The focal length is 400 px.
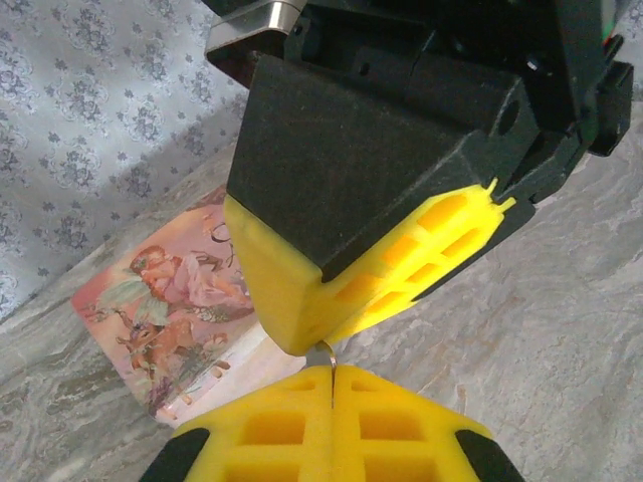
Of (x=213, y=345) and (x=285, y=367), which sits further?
(x=285, y=367)

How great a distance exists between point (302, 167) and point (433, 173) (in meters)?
0.03

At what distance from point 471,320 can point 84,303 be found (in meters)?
0.33

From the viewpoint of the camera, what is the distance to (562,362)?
0.29m

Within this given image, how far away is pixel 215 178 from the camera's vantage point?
0.61 m

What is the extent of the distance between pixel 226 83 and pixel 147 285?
0.46m

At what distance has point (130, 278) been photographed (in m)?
0.34

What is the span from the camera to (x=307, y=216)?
0.248ft

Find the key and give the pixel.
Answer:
(329, 359)

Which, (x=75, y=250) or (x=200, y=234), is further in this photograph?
(x=75, y=250)

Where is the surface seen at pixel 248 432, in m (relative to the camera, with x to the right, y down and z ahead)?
(-0.014, 0.034, 0.069)

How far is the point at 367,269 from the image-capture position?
0.07m

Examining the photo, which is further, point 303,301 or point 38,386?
point 38,386

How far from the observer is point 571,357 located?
0.952ft

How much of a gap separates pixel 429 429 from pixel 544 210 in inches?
15.73

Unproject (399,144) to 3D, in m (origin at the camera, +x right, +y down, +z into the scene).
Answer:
(0.012, -0.016, 0.066)

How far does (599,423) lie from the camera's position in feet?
0.84

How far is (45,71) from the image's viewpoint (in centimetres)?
46.6
